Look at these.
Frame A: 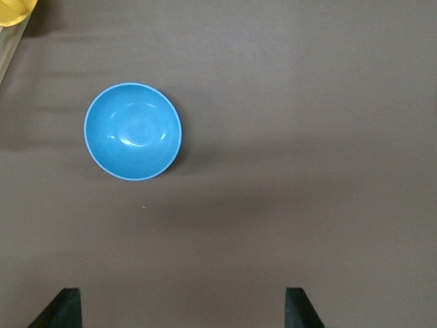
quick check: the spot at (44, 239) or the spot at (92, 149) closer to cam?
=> spot at (92, 149)
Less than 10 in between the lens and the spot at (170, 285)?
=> No
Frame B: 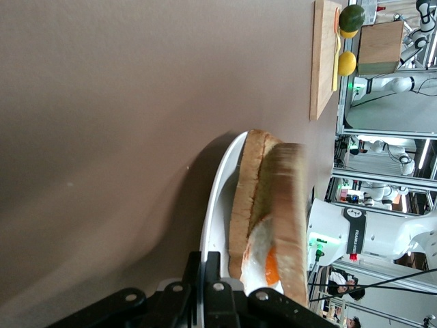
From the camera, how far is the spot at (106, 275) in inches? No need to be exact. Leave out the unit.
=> 5
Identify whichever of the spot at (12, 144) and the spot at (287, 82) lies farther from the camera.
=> spot at (287, 82)
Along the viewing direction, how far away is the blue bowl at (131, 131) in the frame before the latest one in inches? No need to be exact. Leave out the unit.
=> 20
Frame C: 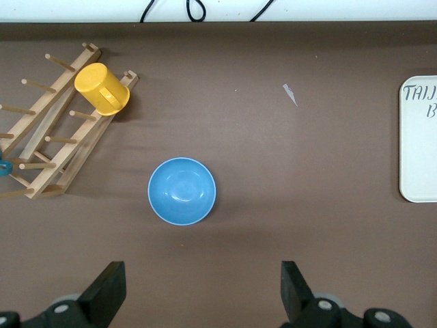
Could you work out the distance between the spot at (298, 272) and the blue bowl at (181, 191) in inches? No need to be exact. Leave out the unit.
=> 17
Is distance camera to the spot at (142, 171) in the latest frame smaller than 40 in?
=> Yes
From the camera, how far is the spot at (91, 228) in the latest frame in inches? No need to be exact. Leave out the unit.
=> 23
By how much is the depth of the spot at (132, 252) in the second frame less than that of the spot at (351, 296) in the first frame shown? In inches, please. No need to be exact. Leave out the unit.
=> 17
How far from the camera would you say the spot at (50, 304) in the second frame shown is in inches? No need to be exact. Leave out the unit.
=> 4
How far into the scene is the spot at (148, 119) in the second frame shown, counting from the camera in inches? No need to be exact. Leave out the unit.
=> 6
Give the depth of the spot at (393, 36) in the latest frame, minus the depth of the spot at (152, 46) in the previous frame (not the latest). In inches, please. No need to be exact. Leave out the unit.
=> 16
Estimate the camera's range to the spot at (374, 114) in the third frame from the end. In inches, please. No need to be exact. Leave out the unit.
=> 20
